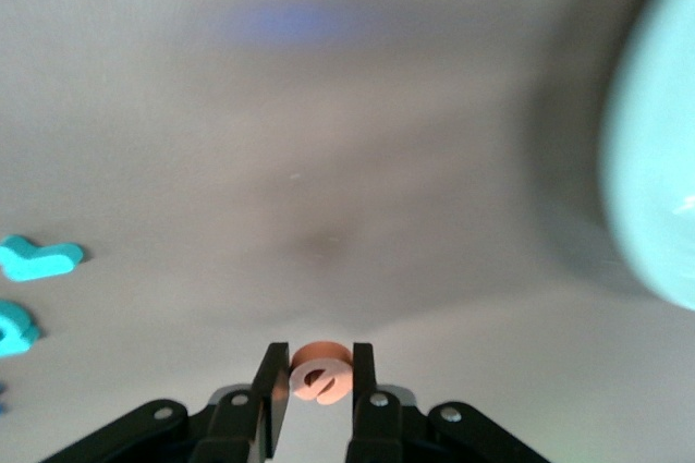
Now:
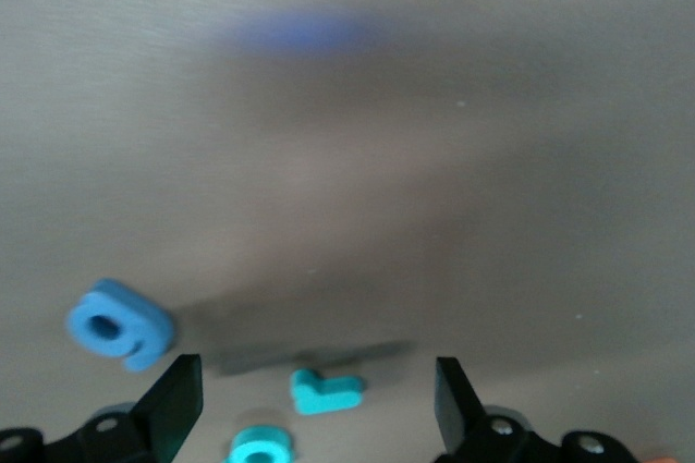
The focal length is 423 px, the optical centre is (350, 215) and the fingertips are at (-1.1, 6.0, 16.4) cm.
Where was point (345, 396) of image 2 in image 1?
[57, 261]
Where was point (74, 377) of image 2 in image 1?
out of view
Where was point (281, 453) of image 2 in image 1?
[11, 326]
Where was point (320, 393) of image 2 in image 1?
[27, 258]
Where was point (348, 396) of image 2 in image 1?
[59, 261]
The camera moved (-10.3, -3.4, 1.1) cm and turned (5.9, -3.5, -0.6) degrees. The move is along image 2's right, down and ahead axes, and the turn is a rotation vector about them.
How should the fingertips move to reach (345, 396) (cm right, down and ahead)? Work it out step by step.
In image 1: (57, 261)
Lens distortion: small
Corrected for the turn = (57, 261) rotated by (-5.9, 3.5, 0.6) degrees = (89, 300)
Shift in x = 89 - 345 = -256 px
Pixels from centre = 89 - 350 = -261 px
Depth = (focal length * move right - pixels from centre * move ahead) / shift = (423 * (-10.3) - (-261) * 1.1) / (-256) = (-4356.9 - (-287.1)) / (-256) = -4069.8 / (-256) = 15.9 cm
Right of the camera = (x - centre x) * depth / focal length = (345 - 350) * 15.9 / 423 = -0.2 cm
Down from the camera = (y - centre y) * depth / focal length = (396 - 215) * 15.9 / 423 = 6.8 cm
Offset = (right, down, depth) - fingertips = (-0.2, 6.8, 15.9) - (-1.1, 6.0, 16.4) = (0.9, 0.8, -0.5) cm
Between the fingers? yes
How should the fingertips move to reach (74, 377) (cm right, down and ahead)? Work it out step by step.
In image 1: out of view, so can't triangulate
Depth by eye ~ 16.1 cm
Right of the camera ~ -10.6 cm
Down from the camera ~ 6.3 cm
Offset = (right, down, depth) - fingertips = (-10.6, 6.3, 16.1) - (-1.1, 6.0, 16.4) = (-9.5, 0.3, -0.3) cm
Between the fingers? no
